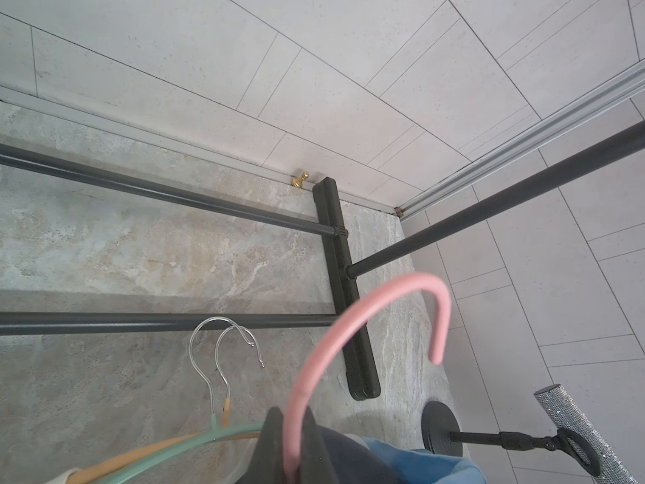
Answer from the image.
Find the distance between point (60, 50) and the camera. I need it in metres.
0.29 metres
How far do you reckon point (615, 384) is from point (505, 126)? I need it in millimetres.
463 millimetres
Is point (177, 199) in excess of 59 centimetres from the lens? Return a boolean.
false
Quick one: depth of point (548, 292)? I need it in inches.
24 inches
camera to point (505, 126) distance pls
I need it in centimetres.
60 centimetres
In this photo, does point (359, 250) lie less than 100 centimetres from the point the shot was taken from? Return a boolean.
true
